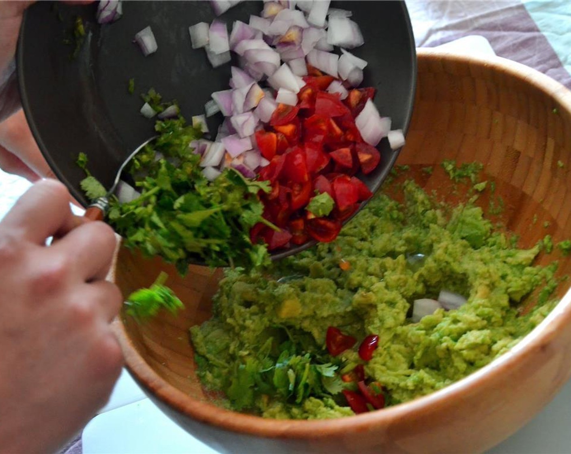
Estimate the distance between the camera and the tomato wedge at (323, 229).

512 millimeters

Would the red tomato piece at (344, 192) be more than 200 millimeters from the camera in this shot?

yes

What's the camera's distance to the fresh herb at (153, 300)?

504 millimeters

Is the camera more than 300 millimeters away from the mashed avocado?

yes

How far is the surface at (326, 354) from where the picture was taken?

538 millimeters

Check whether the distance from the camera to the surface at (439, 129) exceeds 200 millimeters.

yes

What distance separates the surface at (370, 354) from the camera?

516 millimeters

